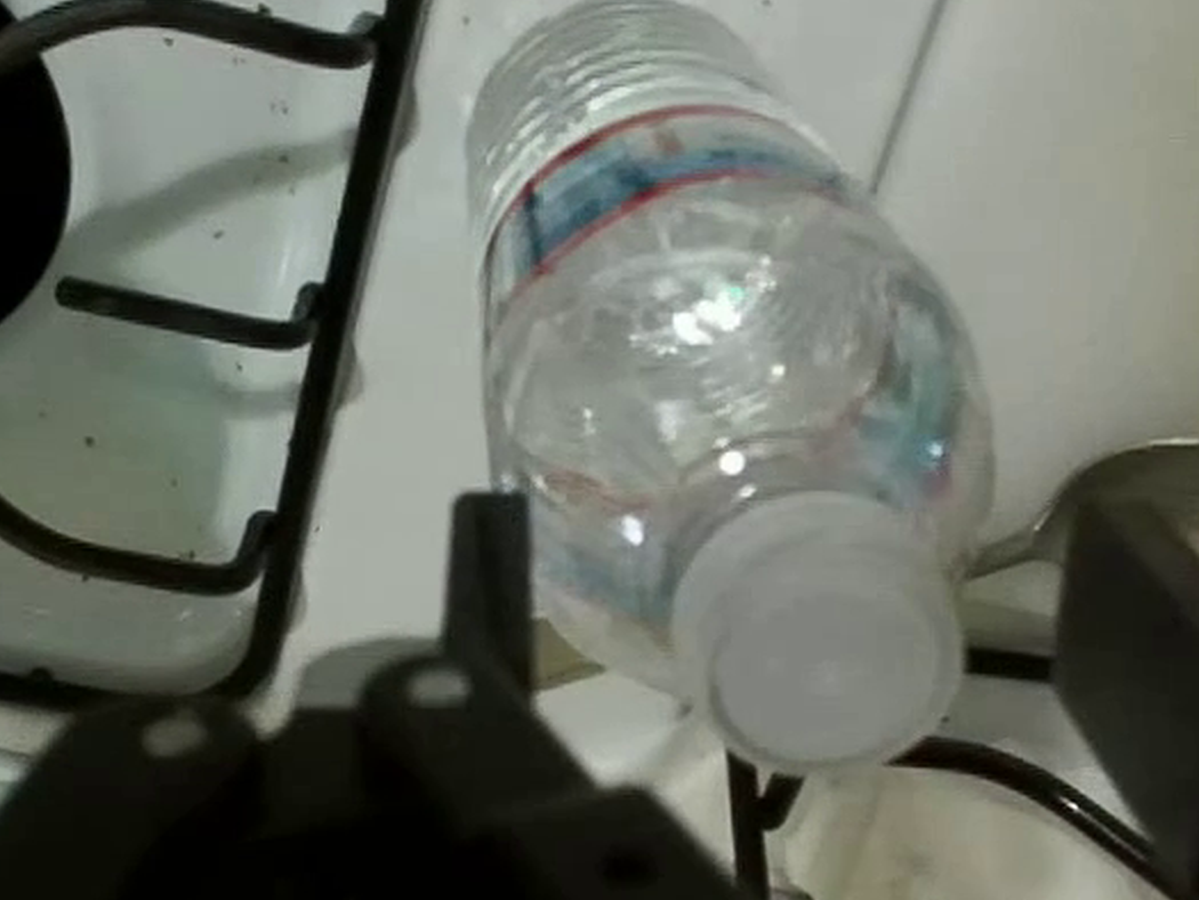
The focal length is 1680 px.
- Range to the white lid near 814,629?
- Maybe 0.169 m.
- Would the white lid near 814,629 go between two walls 0.01 m apart? (yes/no)
- no
